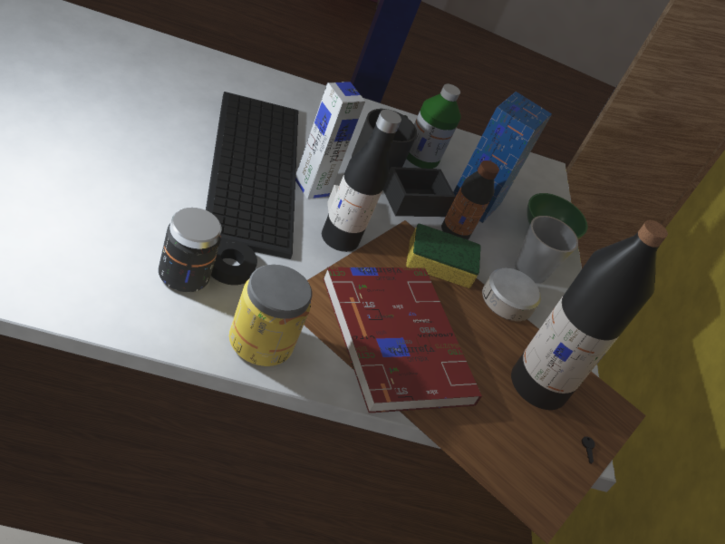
<question>The bottle near <361, 187> is how far from the camera in metres?</question>
<answer>1.22 m.</answer>
<question>The box near <329, 139> is how far from the camera in metres?</question>
<answer>1.29 m.</answer>
<question>The book near <400, 339> is how far from the camera in metres?</question>
<answer>1.19 m.</answer>
<question>The key near <589, 446> is how far from the camera in metres?</question>
<answer>1.19 m.</answer>
<question>Pixel <313, 120> is how far from the camera in metres?</question>
<answer>1.52 m.</answer>
<question>Pixel <460, 190> is how far from the camera in metres?</question>
<answer>1.37 m.</answer>
<question>For this image, determine the depth of pixel <707, 79>. [metres]</question>
<answer>1.91 m.</answer>
